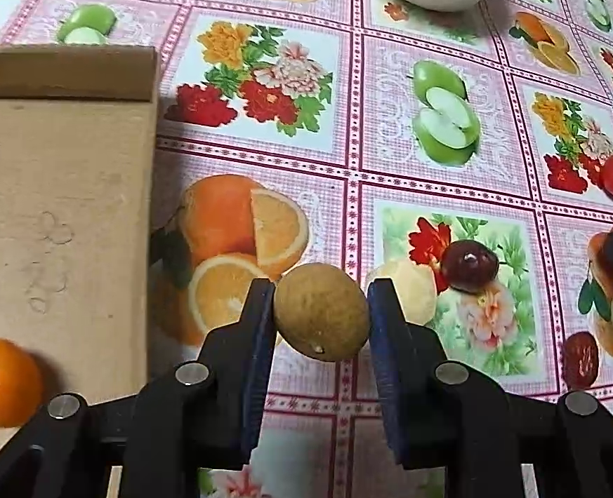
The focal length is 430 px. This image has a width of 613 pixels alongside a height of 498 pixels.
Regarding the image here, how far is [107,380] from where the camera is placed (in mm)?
163

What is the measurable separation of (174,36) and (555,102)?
11.40 inches

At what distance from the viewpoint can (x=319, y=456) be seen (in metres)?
0.172

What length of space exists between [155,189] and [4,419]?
132 millimetres

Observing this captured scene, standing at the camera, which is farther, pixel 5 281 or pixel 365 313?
pixel 5 281

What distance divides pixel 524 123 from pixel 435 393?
0.852 feet

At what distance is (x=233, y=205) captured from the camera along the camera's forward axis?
0.211 meters

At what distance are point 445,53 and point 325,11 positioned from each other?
95mm

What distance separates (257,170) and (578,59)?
0.335 metres

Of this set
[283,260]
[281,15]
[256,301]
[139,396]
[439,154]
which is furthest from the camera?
[281,15]

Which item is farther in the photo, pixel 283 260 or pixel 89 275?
pixel 283 260

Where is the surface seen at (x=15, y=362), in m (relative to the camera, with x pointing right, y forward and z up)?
(-0.109, 0.133, -0.048)

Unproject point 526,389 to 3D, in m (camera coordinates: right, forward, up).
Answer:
(0.112, 0.197, -0.077)

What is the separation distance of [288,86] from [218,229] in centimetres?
10.2

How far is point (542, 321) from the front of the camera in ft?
0.702

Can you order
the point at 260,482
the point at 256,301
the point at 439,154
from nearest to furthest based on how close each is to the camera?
the point at 256,301 → the point at 260,482 → the point at 439,154

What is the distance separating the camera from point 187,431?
7.3cm

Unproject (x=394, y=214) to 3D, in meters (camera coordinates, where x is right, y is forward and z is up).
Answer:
(0.046, 0.225, 0.018)

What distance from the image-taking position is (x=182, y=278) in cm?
19.2

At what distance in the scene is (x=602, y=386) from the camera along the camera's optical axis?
20.2cm

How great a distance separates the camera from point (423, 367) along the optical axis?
0.286 feet

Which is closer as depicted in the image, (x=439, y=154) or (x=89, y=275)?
(x=89, y=275)

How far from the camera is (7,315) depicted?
6.30 inches
